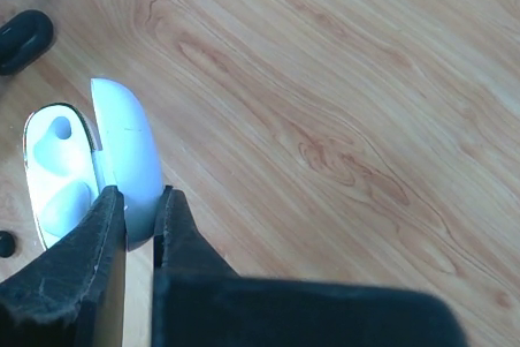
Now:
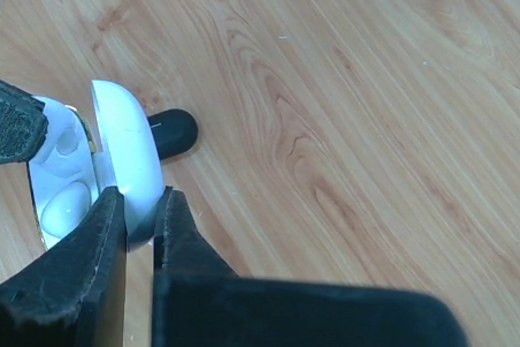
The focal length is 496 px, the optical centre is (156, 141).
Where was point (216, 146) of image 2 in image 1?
[77, 36]
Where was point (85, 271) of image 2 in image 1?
on the gripper
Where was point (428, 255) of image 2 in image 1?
[308, 72]
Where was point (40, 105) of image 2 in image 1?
moved
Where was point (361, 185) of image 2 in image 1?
[225, 25]
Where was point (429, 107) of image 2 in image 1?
out of view
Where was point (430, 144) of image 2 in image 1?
out of view
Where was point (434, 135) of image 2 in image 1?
out of view
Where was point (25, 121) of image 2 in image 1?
moved
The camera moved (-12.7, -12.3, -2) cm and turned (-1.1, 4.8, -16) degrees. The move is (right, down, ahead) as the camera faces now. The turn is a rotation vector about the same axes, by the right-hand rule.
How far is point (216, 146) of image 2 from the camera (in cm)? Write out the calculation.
Match in image 1: (77, 36)
Lens distortion: small
Corrected for the turn = (77, 36) rotated by (1.1, -4.8, 16) degrees = (68, 1)
Disparity in x = 68 - 216 = -148 px
Pixels from centre = 68 - 156 = -88 px
Depth = (focal length * move right - pixels from centre * move ahead) / disparity = (496 * (-12.7) - (-88) * (-2)) / (-148) = (-6299.2 - 176) / (-148) = -6475.2 / (-148) = 43.8 cm
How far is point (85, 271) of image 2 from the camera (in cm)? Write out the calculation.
Match in image 1: it moves with the camera, so can't triangulate
Estimated depth ~ 8.4 cm
